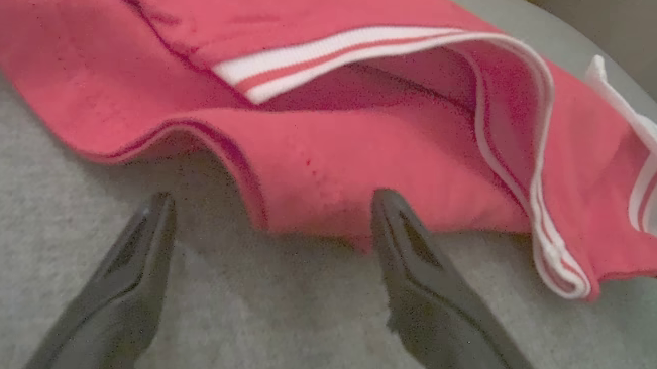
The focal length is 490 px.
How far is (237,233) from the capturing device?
0.125 m

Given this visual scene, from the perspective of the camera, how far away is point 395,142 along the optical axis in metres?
0.143

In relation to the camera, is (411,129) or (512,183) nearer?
(411,129)

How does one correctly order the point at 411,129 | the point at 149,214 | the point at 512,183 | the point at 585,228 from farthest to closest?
the point at 585,228 → the point at 512,183 → the point at 411,129 → the point at 149,214

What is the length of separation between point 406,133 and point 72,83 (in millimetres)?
93

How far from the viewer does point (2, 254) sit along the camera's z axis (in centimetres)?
8.9

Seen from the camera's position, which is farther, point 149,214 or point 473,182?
point 473,182

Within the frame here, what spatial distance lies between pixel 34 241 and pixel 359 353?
81mm

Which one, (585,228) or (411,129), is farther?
(585,228)

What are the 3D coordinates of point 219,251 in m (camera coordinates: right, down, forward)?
(-0.026, 0.016, 0.119)

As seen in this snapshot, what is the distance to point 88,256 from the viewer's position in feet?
0.324

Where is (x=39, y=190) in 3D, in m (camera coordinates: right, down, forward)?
(-0.062, 0.001, 0.100)

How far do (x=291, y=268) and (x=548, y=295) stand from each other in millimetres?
112

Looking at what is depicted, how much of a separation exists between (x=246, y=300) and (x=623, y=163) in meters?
0.183

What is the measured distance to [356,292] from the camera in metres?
0.138

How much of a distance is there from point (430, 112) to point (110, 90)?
9.8cm

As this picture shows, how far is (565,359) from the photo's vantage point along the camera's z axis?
17.5 cm

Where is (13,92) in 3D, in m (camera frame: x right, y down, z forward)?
(-0.075, -0.022, 0.109)

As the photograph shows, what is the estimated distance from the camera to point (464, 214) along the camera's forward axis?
0.534 feet

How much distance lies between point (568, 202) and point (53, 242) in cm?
17.9

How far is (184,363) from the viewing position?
0.327 ft

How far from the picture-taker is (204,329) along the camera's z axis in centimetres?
10.6

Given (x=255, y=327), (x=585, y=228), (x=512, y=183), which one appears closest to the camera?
(x=255, y=327)
